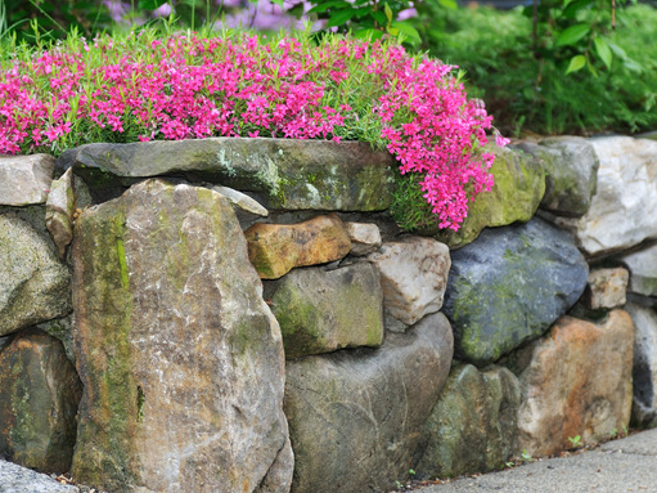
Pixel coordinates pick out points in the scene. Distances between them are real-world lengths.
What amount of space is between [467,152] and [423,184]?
22 centimetres

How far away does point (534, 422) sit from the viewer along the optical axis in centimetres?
369

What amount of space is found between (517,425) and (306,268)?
50.5 inches

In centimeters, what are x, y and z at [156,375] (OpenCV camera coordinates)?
(-51, 38, 265)

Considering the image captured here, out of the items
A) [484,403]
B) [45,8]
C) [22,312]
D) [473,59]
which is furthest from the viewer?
[473,59]

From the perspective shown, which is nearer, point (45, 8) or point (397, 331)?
point (397, 331)

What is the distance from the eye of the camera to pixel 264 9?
22.0ft

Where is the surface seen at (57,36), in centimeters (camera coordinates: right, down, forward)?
(-137, -106, 451)

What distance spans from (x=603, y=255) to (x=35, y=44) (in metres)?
2.87

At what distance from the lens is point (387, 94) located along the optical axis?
3134 millimetres

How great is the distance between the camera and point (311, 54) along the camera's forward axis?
10.6 feet

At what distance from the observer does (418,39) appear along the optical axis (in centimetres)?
384

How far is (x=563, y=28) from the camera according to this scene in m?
4.81

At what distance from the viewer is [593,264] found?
412 cm

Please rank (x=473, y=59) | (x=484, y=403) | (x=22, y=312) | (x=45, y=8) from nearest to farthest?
(x=22, y=312) < (x=484, y=403) < (x=45, y=8) < (x=473, y=59)

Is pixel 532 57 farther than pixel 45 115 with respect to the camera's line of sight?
Yes

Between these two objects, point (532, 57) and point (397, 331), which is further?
point (532, 57)

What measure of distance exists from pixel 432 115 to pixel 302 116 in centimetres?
45

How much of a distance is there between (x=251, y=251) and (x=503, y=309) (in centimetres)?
122

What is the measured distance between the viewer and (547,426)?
3737mm

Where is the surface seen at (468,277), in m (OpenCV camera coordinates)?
(0.53, 0.12, 3.45)

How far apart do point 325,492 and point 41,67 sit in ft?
5.76

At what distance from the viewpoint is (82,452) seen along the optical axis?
2.78 meters
